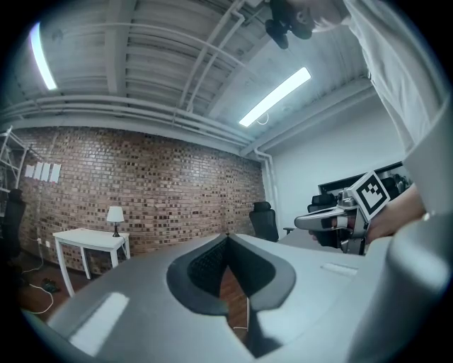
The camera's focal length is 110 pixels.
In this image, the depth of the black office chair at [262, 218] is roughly 174.4cm.
